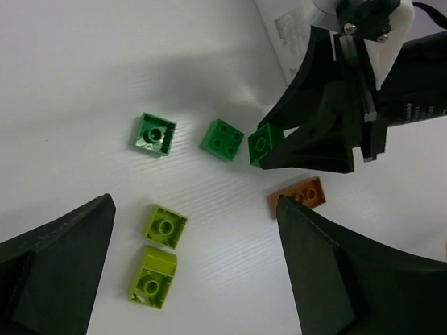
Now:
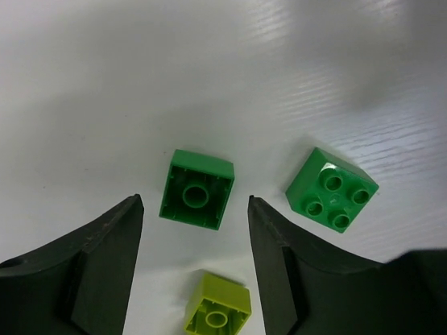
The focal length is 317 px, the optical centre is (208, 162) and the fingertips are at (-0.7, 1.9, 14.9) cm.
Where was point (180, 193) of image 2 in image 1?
[147, 131]
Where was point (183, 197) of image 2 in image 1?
[149, 133]
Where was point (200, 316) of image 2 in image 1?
[155, 224]
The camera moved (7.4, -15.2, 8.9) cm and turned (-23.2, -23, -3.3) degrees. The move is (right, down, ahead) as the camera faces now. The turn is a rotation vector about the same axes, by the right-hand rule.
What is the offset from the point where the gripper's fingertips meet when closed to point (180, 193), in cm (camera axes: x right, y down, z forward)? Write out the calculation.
Match in image 1: (147, 131)
Lens distortion: small
Corrected for the turn = (147, 131) rotated by (23.2, 23, 3.3) degrees = (285, -15)
Shift in y = -15 - 193 = -208 px
Pixels from centre = -15 - 162 = -177 px
Depth = (focal length · move down - pixels from centre · move ahead) / shift = (317 · (-15.2) - (-177) · 8.9) / (-208) = (-4818.4 - (-1575.3)) / (-208) = -3243.1 / (-208) = 15.6 cm
Right of the camera = (x - centre x) · depth / focal length = (180 - 208) · 15.6 / 317 = -1.4 cm
Down from the camera = (y - centre y) · depth / focal length = (193 - 162) · 15.6 / 317 = 1.5 cm
From the fingertips = (right, down, depth) - fingertips = (-1.4, 1.5, 15.6) - (-0.7, 1.9, 14.9) = (-0.7, -0.4, 0.7) cm
Between the fingers? maybe
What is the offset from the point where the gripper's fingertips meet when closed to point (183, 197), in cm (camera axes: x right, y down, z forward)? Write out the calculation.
Match in image 1: (149, 133)
Lens distortion: small
Corrected for the turn = (149, 133) rotated by (23.2, 23, 3.3) degrees = (287, -12)
Shift in y = -12 - 197 = -209 px
Pixels from centre = -12 - 162 = -174 px
Depth = (focal length · move down - pixels from centre · move ahead) / shift = (317 · (-15.2) - (-174) · 8.9) / (-209) = (-4818.4 - (-1548.6)) / (-209) = -3269.8 / (-209) = 15.6 cm
Right of the camera = (x - centre x) · depth / focal length = (183 - 208) · 15.6 / 317 = -1.2 cm
Down from the camera = (y - centre y) · depth / focal length = (197 - 162) · 15.6 / 317 = 1.7 cm
From the fingertips = (right, down, depth) - fingertips = (-1.2, 1.7, 15.6) - (-0.7, 1.9, 14.9) = (-0.5, -0.2, 0.7) cm
Between the fingers? maybe
